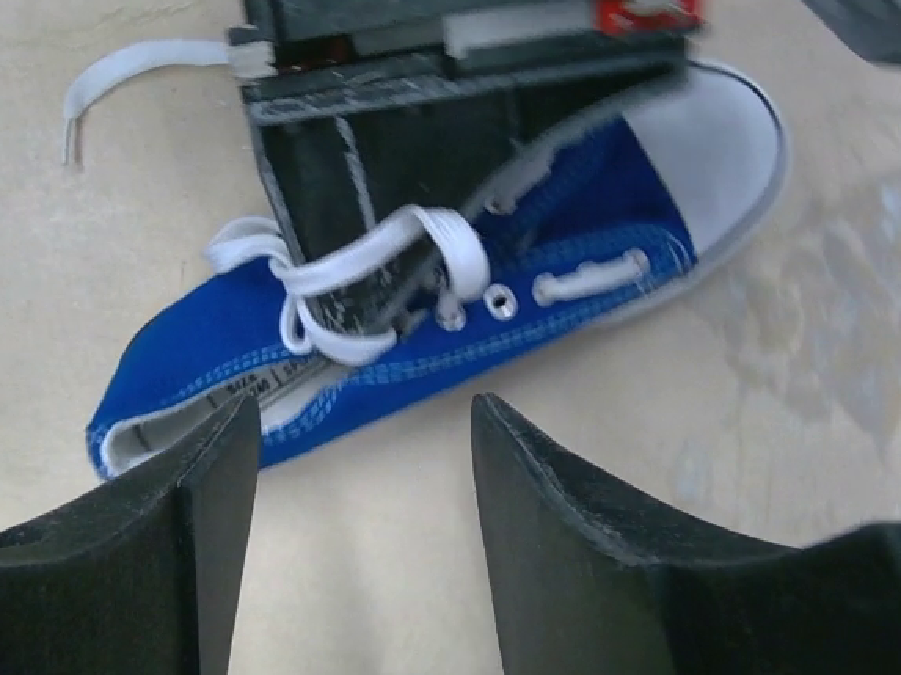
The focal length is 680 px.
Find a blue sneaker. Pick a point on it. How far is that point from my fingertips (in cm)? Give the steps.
Where the fingertips would meet: at (363, 406), depth ≈ 15.0 cm
Blue sneaker: at (655, 192), depth ≈ 22.2 cm
Ahead = object depth - fingertip depth = 22.2 - 15.0 = 7.2 cm
Right of the fingertips ≈ 9.5 cm
Down from the fingertips ≈ -6.2 cm
Total distance = √(ahead² + right² + down²) = √(7.2² + 9.5² + (-6.2)²) = 13.4 cm
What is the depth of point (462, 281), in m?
0.17
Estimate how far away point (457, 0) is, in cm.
13.4
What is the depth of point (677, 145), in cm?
22.4
